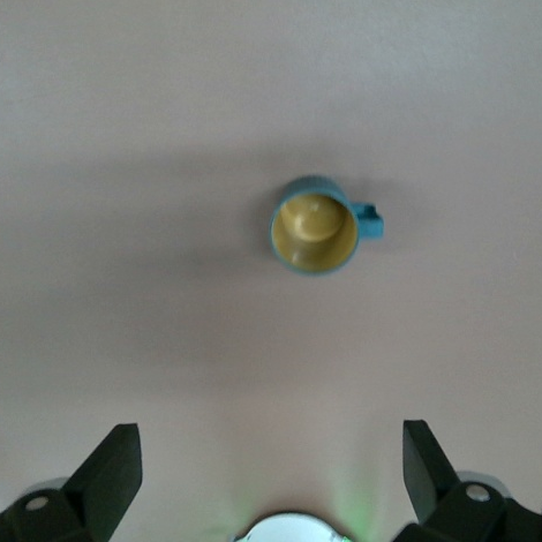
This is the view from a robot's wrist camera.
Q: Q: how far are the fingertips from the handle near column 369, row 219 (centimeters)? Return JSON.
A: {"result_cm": 31.4}
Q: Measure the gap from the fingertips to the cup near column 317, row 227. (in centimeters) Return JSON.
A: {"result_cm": 35.0}
